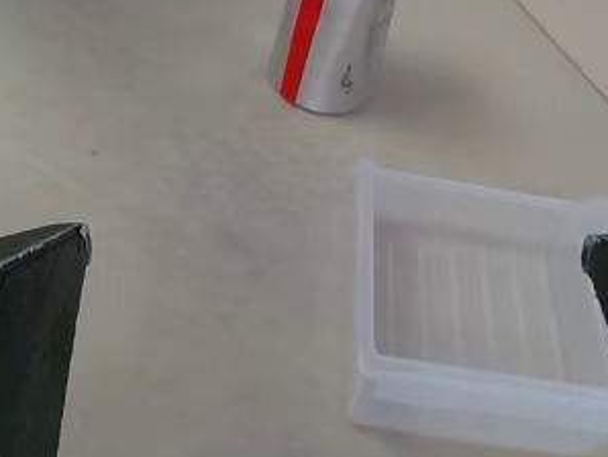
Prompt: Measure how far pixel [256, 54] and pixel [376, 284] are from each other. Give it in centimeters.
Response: That's roughly 13.4 centimeters.

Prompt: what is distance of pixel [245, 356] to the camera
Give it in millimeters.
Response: Close to 285 millimeters.

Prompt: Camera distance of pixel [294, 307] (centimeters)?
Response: Looks like 30.2 centimeters.

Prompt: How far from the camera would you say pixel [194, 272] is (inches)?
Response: Roughly 11.9 inches.

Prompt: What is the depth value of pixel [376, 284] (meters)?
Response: It's about 0.309 meters away.

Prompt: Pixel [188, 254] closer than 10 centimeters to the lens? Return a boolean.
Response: false

